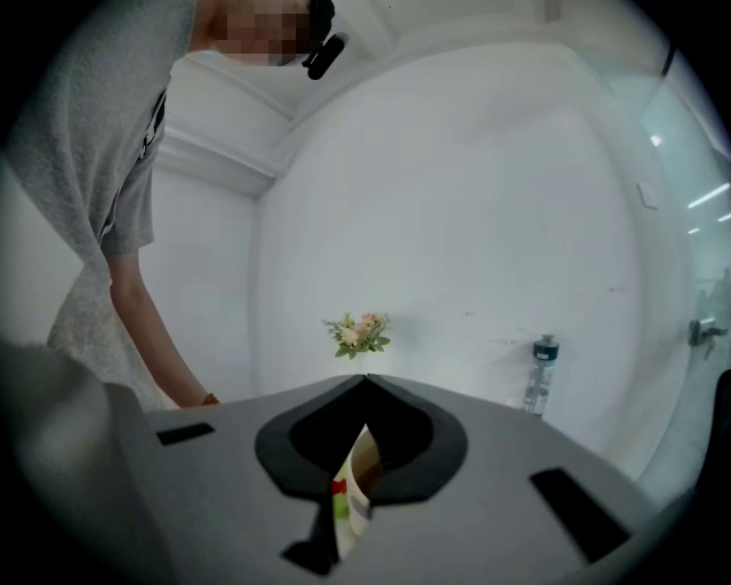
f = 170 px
Prompt: Is the distance from the camera to the spot at pixel <335, 179> smaller than the distance from the camera to the spot at pixel <259, 257>? Reply YES or NO.
Response: YES.

Prompt: Would you say the spot at pixel <496, 394> sits under 20 cm away from the camera? Reply YES or NO.
Response: NO.

Prompt: Which is more close to camera, the spot at pixel <505, 342> or the spot at pixel <466, 229>?
Response: The spot at pixel <505, 342>, I think.

Prompt: Kindly provide the distance between the spot at pixel <259, 257> and the spot at pixel <496, 394>.
Response: Around 155.9 cm.

Prompt: In this picture, how far from the camera is the spot at pixel <491, 333>?
Response: Its depth is about 42.7 cm.

Prompt: I want to know how far the spot at pixel <273, 287> is from the camera.
Response: About 105.1 cm.

